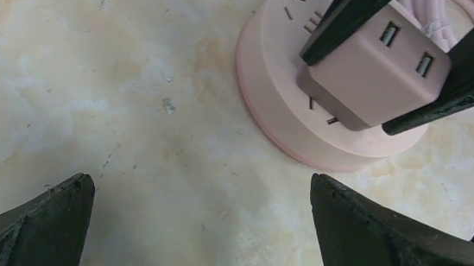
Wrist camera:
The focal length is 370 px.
Prompt: Someone facing the camera is told to glance toward the plug at pixel [381, 76]. With 12 o'clock straight ahead, should they glance nearer 3 o'clock or 9 o'clock?
Response: 9 o'clock

Prompt: Turn the image a quarter turn anticlockwise: which of the socket at pixel [297, 123] or the plug at pixel [381, 76] is then nearer the right-hand edge?
Response: the socket

Prompt: In the camera image, which one lacks the other on its right side: the plug at pixel [381, 76] or the socket at pixel [297, 123]?
Response: the plug

